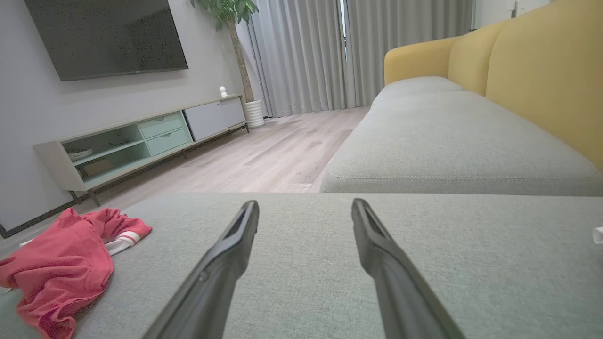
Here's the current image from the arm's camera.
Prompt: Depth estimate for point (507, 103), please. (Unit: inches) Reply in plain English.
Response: About 36.0 in from the camera.

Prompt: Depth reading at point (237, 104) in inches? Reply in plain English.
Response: It's roughly 112.3 in from the lens.

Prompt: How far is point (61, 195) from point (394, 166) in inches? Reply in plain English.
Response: They're about 90.3 in apart.

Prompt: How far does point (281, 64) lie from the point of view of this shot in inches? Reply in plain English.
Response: Maybe 140.3 in.

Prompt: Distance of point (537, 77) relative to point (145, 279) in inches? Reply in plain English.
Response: They're about 43.7 in apart.

